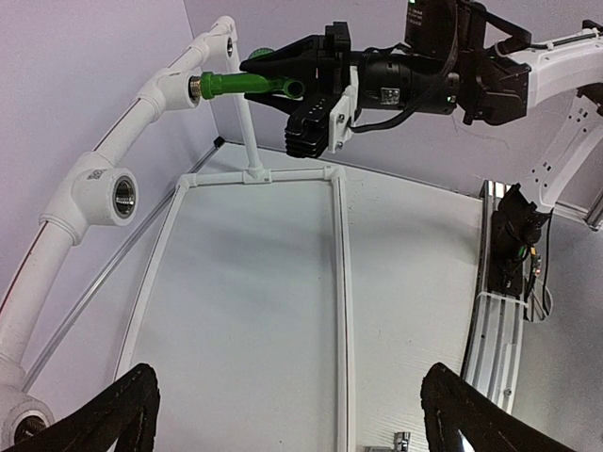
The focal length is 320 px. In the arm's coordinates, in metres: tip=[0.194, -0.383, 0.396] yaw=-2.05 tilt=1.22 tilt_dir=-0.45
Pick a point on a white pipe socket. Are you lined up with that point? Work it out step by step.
White pipe socket: pixel (97, 193)
Spot straight below the gripper: (317, 449)
Offset right in the image: about -0.117 m
Offset up in the image: about 0.099 m
Image right, in the arm's axes = (cos(yaw), sin(yaw)) = (cos(-2.05), sin(-2.05)) = (-0.461, -0.887)
Image up, in the arm's axes = (-sin(yaw), cos(yaw)) = (0.887, -0.461)
Move = offset right * image right + offset up * image up = -0.117 * (-0.461, -0.887) + 0.099 * (0.887, -0.461) = (0.142, 0.058) m
Goal = tip + move = (0.194, -0.383) + (0.142, 0.058) = (0.336, -0.325) m
Length of the move = sqrt(0.142^2 + 0.058^2) = 0.153 m
Lined up (within 0.02 m)? 0.153 >= 0.02, so no
